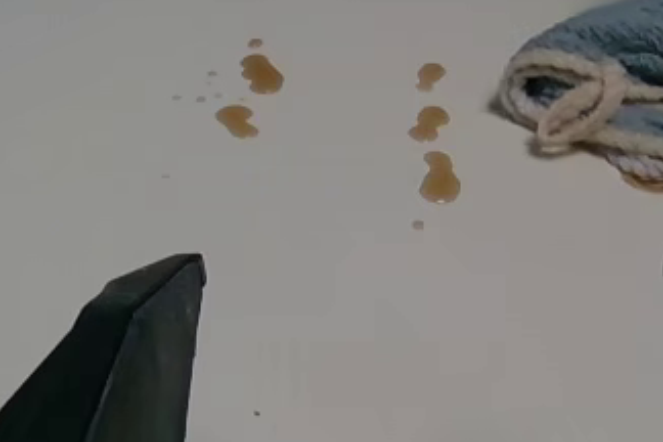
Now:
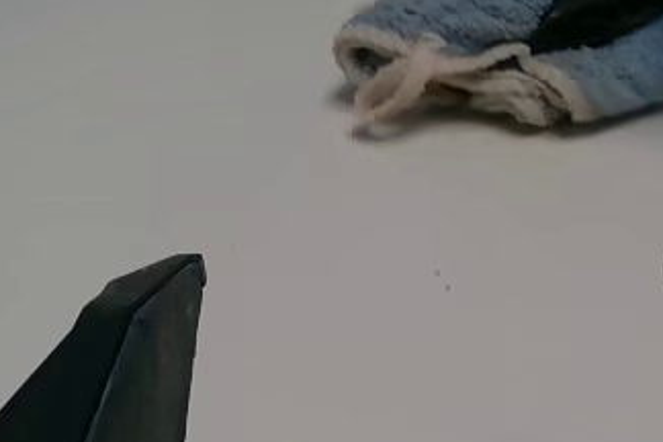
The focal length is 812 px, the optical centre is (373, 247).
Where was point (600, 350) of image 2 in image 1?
[449, 357]
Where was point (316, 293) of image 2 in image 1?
hidden
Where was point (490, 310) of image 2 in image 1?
[334, 321]
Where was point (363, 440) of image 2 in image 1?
out of view
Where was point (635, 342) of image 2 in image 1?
[482, 347]
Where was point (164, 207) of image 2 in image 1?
out of view
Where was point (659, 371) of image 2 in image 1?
[508, 375]
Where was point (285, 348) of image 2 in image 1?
hidden
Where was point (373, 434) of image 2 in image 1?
out of view
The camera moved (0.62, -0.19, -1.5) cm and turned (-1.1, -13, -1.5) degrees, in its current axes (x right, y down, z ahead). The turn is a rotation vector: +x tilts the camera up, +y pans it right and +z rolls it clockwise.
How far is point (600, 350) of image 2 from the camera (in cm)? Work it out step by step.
Same point in image 1: (449, 357)
Lens distortion: small
Without the rotation = (449, 357) rotated by (1.1, 13, 1.5) degrees = (639, 351)
Shift in x = 639 − 600 = 39 px
Pixels from centre = 639 − 373 = 266 px
Depth = (focal length × move right − pixels from centre × move ahead) ÷ shift = (812 × 0.62 − 266 × (-1.5)) ÷ 39 = (503.44 − (-399)) ÷ 39 = 902.44 ÷ 39 = 23.1 cm
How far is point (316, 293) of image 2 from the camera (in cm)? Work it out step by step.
Same point in image 1: hidden, so can't triangulate
Estimated depth ≈ 26.0 cm
